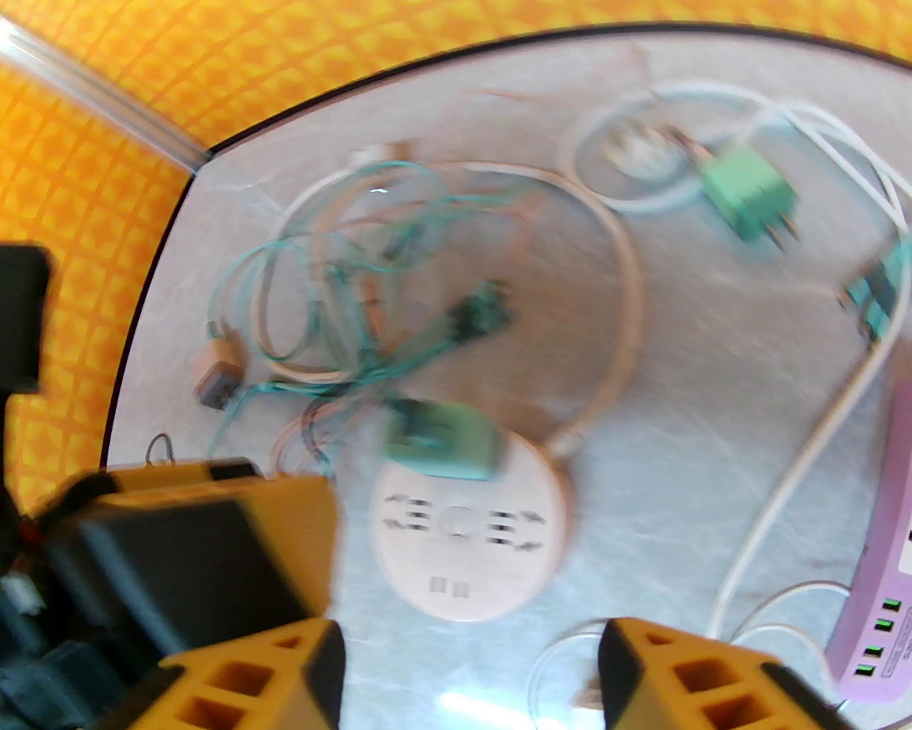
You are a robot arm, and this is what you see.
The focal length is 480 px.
With respect to the gripper tips, the lateral displacement of the teal plug at x=451, y=442 is 5 mm to the left.
The lateral and vertical move bringing the gripper in line with the green plug at x=745, y=188 is 148 mm to the right and 89 mm up.
Looking down the gripper's axis, the fingertips are behind the teal plug at x=451, y=442 by 98 mm.
